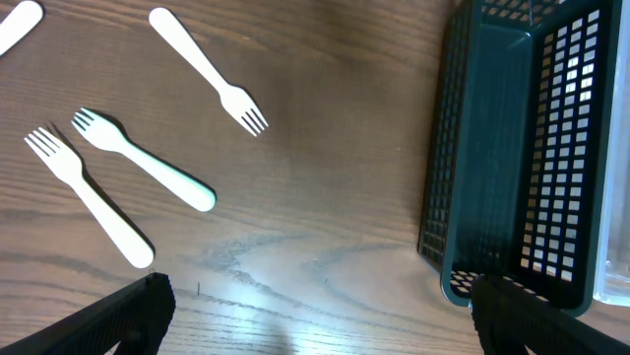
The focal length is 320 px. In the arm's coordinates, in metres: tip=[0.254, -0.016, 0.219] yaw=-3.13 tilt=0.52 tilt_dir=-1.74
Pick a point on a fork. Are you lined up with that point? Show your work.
Fork: pixel (62, 161)
Spot straight below the gripper: (293, 223)
Offset right in the image ≈ -0.222 m
Offset up in the image ≈ 0.059 m
Image right, in the arm's axes = (cos(yaw), sin(yaw)) = (cos(-3.13), sin(-3.13)) = (-1.000, -0.012)
Image up, in the arm's axes = (-sin(yaw), cos(yaw)) = (0.012, -1.000)
Move = offset right × image right + offset up × image up = -0.222 × (-1.000, -0.012) + 0.059 × (0.012, -1.000) = (0.223, -0.056) m
Goal = tip + move = (0.254, -0.016) + (0.223, -0.056) = (0.477, -0.072) m
Length of the move = √(0.223² + (-0.056)²) = 0.230 m
Lined up (within 0.02 m)? 0.230 ≥ 0.02, so no
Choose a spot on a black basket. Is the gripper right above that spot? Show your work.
Black basket: pixel (513, 208)
Spot straight below the gripper: (293, 223)
Offset right in the image ≈ 0.236 m
Offset up in the image ≈ 0.016 m
Image right, in the arm's axes = (cos(yaw), sin(yaw)) = (cos(-3.13), sin(-3.13)) = (-1.000, -0.012)
Image up, in the arm's axes = (-sin(yaw), cos(yaw)) = (0.012, -1.000)
Move = offset right × image right + offset up × image up = 0.236 × (-1.000, -0.012) + 0.016 × (0.012, -1.000) = (-0.236, -0.019) m
Goal = tip + move = (0.254, -0.016) + (-0.236, -0.019) = (0.018, -0.035) m
Length of the move = √((-0.236)² + (-0.019)²) = 0.237 m
Lined up (within 0.02 m)? 0.237 ≥ 0.02, so no
